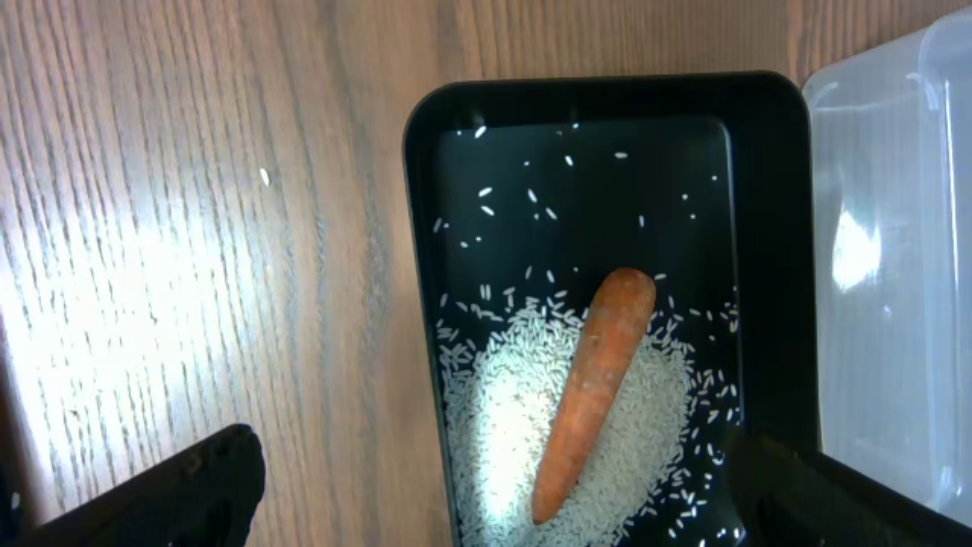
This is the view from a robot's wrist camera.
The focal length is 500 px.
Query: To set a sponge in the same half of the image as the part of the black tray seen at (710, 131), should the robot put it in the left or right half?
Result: right
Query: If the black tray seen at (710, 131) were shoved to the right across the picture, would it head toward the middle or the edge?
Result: the edge
